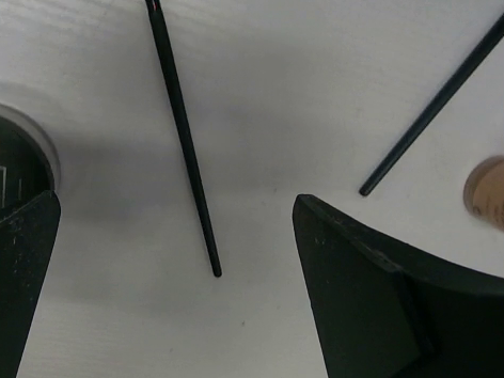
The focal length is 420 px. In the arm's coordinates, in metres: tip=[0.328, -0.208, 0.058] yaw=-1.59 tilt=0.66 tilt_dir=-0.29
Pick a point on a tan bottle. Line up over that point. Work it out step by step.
Tan bottle: pixel (500, 192)
Spot straight below the gripper: (161, 171)
Error right in the picture: about 0.156 m
Error up in the picture: about -0.011 m
Picture right, in the arm's axes = (cos(yaw), sin(yaw)) = (cos(-1.59), sin(-1.59)) = (-0.019, -1.000)
Picture up, in the arm's axes = (-sin(yaw), cos(yaw)) = (1.000, -0.019)
Move = error right * picture right + error up * picture up = 0.156 * (-0.019, -1.000) + (-0.011) * (1.000, -0.019) = (-0.014, -0.156) m
New position = tip + move = (0.328, -0.208) + (-0.014, -0.156) = (0.314, -0.364) m
Distance to move = sqrt((-0.014)^2 + (-0.156)^2) = 0.157 m
Lined up before the move (within 0.02 m)? 0.157 >= 0.02, so no
